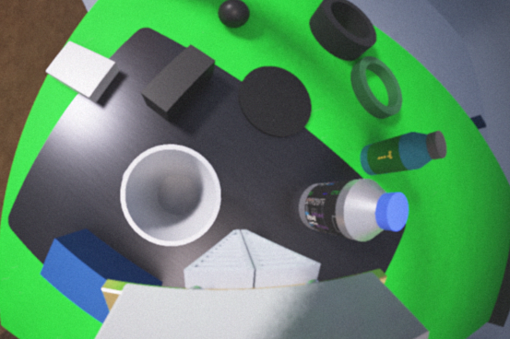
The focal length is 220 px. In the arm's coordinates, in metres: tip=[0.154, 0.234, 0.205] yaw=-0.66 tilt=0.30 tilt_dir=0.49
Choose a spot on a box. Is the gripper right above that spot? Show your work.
Box: at (83, 71)
Where the gripper would land: (215, 217)
Gap right in the image ~ -0.163 m
Gap up in the image ~ 0.166 m
Image right, in the arm's axes = (cos(yaw), sin(yaw)) = (cos(-0.66), sin(-0.66)) = (0.790, -0.613)
Image up, in the arm's axes = (-sin(yaw), cos(yaw)) = (0.613, 0.790)
Move = gap right * image right + gap up * image up = -0.163 * (0.790, -0.613) + 0.166 * (0.613, 0.790) = (-0.027, 0.231) m
Target = tip + move = (0.154, 0.234) + (-0.027, 0.231) = (0.127, 0.465) m
Length of the move = sqrt((-0.027)**2 + 0.231**2) = 0.233 m
Lined up (within 0.02 m)? 0.233 >= 0.02, so no
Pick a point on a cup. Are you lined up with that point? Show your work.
Cup: at (171, 194)
Where the gripper would land: (215, 217)
Gap right in the image ~ -0.048 m
Gap up in the image ~ 0.025 m
Image right, in the arm's axes = (cos(yaw), sin(yaw)) = (cos(-0.66), sin(-0.66)) = (0.790, -0.613)
Image up, in the arm's axes = (-sin(yaw), cos(yaw)) = (0.613, 0.790)
Move = gap right * image right + gap up * image up = -0.048 * (0.790, -0.613) + 0.025 * (0.613, 0.790) = (-0.023, 0.049) m
Target = tip + move = (0.154, 0.234) + (-0.023, 0.049) = (0.131, 0.283) m
Length of the move = sqrt((-0.023)**2 + 0.049**2) = 0.054 m
Lined up (within 0.02 m)? 0.054 >= 0.02, so no
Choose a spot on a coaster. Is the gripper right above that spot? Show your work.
Coaster: at (275, 101)
Where the gripper would land: (215, 217)
Gap right in the image ~ 0.071 m
Gap up in the image ~ 0.136 m
Image right, in the arm's axes = (cos(yaw), sin(yaw)) = (cos(-0.66), sin(-0.66)) = (0.790, -0.613)
Image up, in the arm's axes = (-sin(yaw), cos(yaw)) = (0.613, 0.790)
Move = gap right * image right + gap up * image up = 0.071 * (0.790, -0.613) + 0.136 * (0.613, 0.790) = (0.139, 0.064) m
Target = tip + move = (0.154, 0.234) + (0.139, 0.064) = (0.293, 0.298) m
Length of the move = sqrt(0.139**2 + 0.064**2) = 0.153 m
Lined up (within 0.02 m)? 0.153 >= 0.02, so no
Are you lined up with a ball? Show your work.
Ball: at (233, 13)
Where the gripper would land: (215, 217)
Gap right in the image ~ 0.016 m
Gap up in the image ~ 0.244 m
Image right, in the arm's axes = (cos(yaw), sin(yaw)) = (cos(-0.66), sin(-0.66)) = (0.790, -0.613)
Image up, in the arm's axes = (-sin(yaw), cos(yaw)) = (0.613, 0.790)
Move = gap right * image right + gap up * image up = 0.016 * (0.790, -0.613) + 0.244 * (0.613, 0.790) = (0.162, 0.183) m
Target = tip + move = (0.154, 0.234) + (0.162, 0.183) = (0.316, 0.417) m
Length of the move = sqrt(0.162**2 + 0.183**2) = 0.244 m
Lined up (within 0.02 m)? 0.244 >= 0.02, so no
